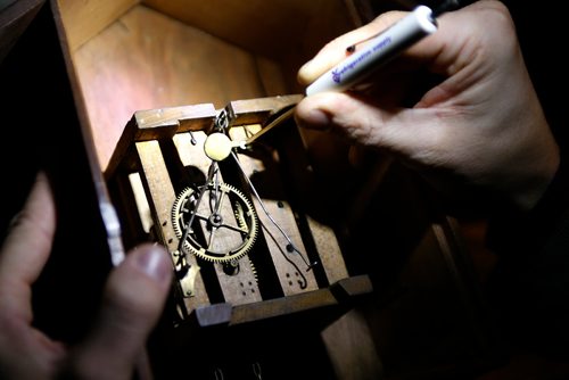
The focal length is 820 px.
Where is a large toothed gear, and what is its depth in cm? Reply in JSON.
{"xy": [215, 222], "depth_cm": 53.9}
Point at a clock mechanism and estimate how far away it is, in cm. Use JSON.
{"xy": [230, 209], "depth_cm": 55.7}
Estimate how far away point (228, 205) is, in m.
0.557
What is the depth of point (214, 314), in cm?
48.3
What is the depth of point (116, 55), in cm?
65.7
